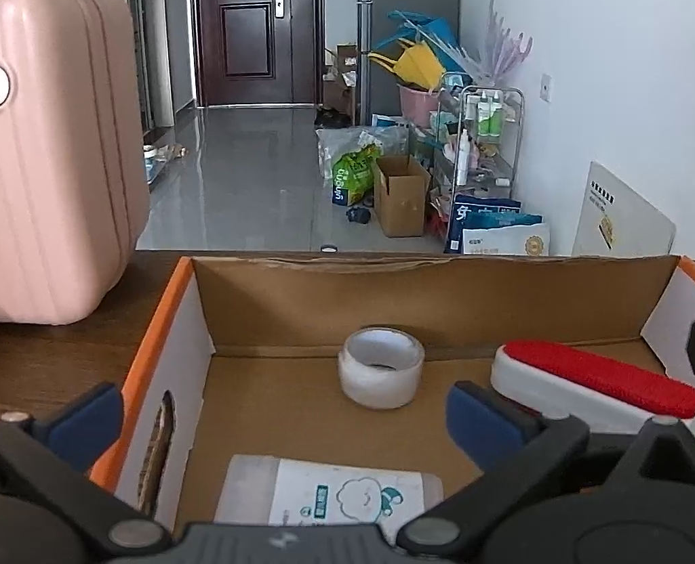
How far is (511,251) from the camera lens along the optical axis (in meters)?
1.593

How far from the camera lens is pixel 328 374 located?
30.1cm

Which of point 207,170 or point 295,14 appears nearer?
point 207,170

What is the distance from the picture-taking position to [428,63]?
90.69 inches

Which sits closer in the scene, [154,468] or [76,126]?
[154,468]

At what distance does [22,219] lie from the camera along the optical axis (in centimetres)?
26.1

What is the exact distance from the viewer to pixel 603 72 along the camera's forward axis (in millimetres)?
1206

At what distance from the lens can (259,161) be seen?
10.211 ft

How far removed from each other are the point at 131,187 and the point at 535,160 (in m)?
1.656

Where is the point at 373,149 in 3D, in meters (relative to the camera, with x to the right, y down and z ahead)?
(0.141, -0.666, 2.497)

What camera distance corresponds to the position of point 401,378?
26.7 centimetres

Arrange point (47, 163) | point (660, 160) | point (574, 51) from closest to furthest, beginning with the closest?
point (47, 163)
point (660, 160)
point (574, 51)

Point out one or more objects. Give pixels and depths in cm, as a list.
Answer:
- tape roll [382, 365]: 29.0 cm
- flat packet [330, 495]: 17.7 cm
- box [433, 301]: 30.2 cm

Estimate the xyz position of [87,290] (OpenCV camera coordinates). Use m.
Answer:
(-0.167, 0.006, 0.297)

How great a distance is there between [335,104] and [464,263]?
153.43 inches

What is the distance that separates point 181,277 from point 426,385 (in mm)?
153

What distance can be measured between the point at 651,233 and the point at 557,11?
871mm

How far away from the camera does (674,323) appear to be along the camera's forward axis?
301mm
